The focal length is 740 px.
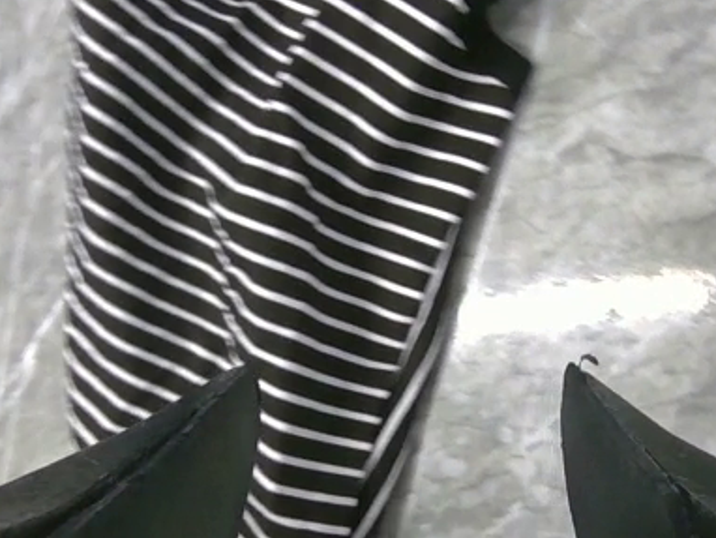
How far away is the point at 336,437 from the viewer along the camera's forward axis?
9.71 inches

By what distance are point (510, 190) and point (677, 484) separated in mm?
166

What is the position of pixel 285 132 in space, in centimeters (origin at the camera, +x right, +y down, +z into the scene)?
(-2.3, -4.4, 24.1)

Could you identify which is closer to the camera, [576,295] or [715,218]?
[715,218]

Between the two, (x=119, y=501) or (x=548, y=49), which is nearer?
(x=119, y=501)

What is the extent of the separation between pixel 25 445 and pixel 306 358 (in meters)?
0.23

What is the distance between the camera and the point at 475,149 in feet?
0.78

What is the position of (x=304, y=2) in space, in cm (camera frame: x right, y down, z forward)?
(-1.8, -9.5, 26.9)

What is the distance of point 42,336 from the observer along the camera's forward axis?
40.7cm

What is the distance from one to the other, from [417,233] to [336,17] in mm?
72

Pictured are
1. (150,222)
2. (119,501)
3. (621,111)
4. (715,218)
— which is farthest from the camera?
(150,222)

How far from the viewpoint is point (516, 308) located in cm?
23.3

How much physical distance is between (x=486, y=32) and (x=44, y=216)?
0.28m

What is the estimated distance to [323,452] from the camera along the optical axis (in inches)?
9.67

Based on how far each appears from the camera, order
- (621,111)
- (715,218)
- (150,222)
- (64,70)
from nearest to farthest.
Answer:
1. (715,218)
2. (621,111)
3. (150,222)
4. (64,70)

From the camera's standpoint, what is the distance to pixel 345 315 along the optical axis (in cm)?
24.8

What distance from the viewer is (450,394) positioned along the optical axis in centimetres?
24.5

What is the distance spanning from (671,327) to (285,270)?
12.2cm

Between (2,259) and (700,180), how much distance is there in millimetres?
384

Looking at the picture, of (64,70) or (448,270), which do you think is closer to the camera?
(448,270)

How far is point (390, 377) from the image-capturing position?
248 millimetres

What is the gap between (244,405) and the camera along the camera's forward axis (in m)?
0.14

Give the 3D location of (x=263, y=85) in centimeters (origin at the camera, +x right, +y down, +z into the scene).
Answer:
(-3.3, -6.6, 27.1)
